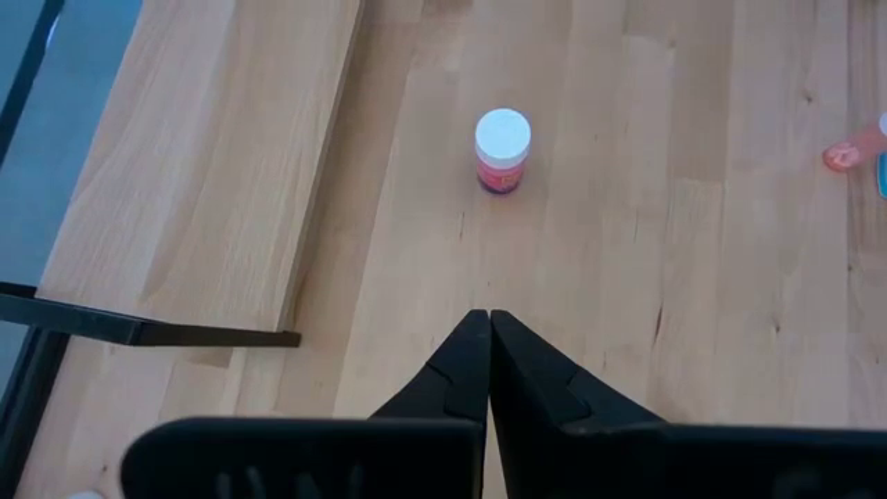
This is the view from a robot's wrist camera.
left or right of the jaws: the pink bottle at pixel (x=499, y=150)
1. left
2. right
2. right
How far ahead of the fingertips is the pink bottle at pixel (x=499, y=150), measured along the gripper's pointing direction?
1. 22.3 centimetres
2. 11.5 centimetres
1. 22.3 centimetres
